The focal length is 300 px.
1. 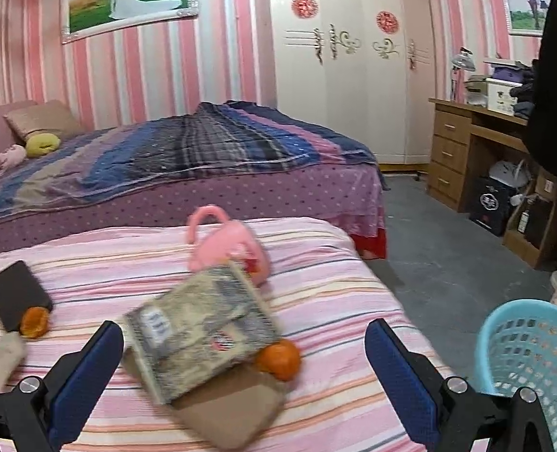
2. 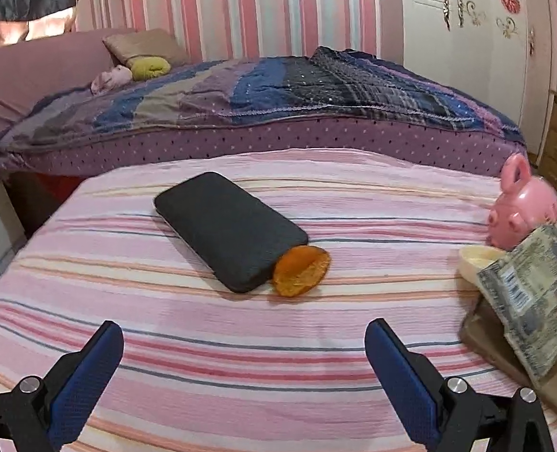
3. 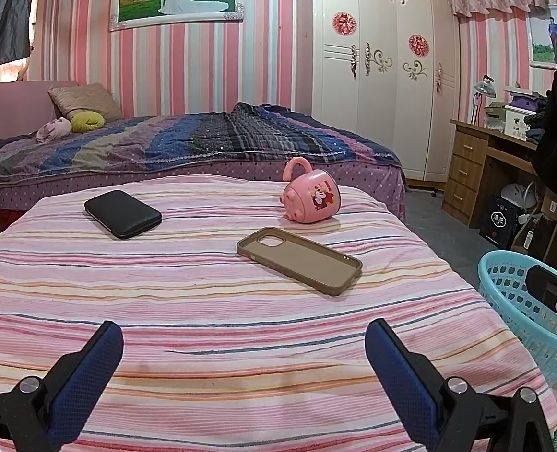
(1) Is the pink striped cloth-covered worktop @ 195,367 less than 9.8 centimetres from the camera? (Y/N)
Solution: N
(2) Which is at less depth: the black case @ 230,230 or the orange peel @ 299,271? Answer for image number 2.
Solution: The orange peel
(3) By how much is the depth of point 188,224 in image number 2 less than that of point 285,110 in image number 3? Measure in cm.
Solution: 234.3 centimetres
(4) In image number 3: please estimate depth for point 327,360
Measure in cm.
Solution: 21.9 centimetres
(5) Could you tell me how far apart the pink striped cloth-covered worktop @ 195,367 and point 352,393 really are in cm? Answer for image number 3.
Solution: 12.0 centimetres
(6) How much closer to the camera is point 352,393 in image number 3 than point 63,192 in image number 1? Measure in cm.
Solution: 57.3 centimetres
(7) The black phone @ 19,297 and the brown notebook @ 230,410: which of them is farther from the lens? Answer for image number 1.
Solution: The black phone
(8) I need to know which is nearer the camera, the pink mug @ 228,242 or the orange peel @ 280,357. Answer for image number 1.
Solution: The orange peel
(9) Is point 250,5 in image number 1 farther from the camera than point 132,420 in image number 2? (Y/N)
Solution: Y
